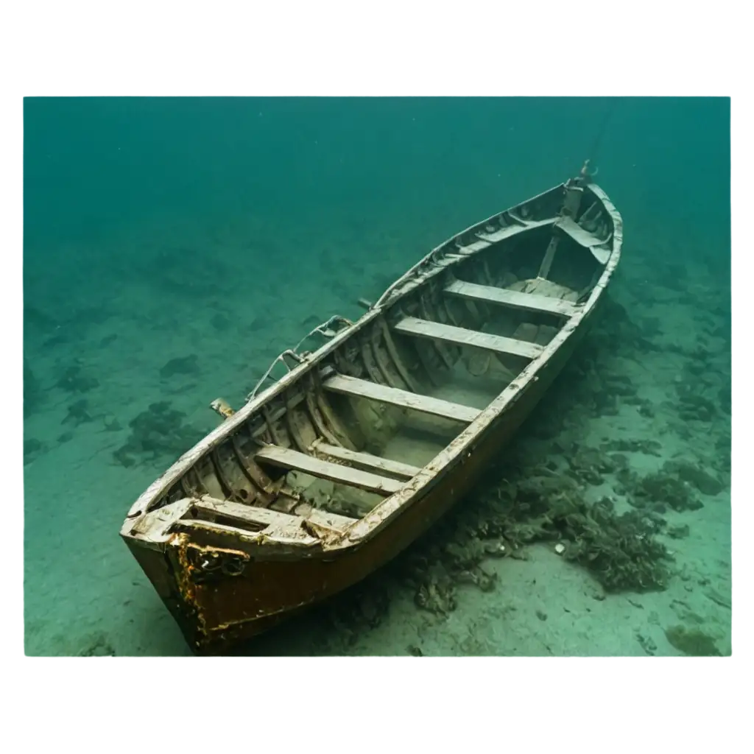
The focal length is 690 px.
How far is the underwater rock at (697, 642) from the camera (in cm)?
443.8
